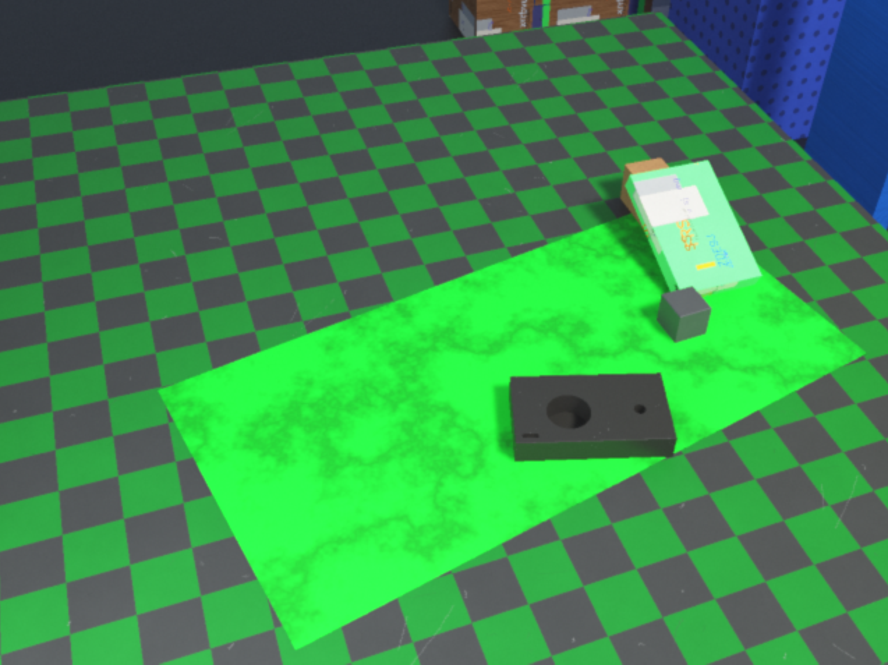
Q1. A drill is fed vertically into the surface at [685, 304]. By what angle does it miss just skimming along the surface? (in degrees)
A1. 90 deg

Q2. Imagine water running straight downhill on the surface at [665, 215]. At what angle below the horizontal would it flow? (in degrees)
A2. 22 deg

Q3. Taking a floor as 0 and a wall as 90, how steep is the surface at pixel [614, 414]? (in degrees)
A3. 0 deg

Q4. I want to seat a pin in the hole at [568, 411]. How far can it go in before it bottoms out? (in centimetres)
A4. 2.3 centimeters

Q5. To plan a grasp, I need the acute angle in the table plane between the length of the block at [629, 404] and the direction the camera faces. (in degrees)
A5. 89 deg

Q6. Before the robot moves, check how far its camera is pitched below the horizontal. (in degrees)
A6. 43 deg

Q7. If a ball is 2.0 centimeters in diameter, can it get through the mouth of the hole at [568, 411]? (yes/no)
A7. yes

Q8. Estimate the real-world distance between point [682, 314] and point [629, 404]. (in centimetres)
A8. 12.9 centimeters

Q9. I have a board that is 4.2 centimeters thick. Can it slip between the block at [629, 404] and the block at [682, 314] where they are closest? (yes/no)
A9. yes

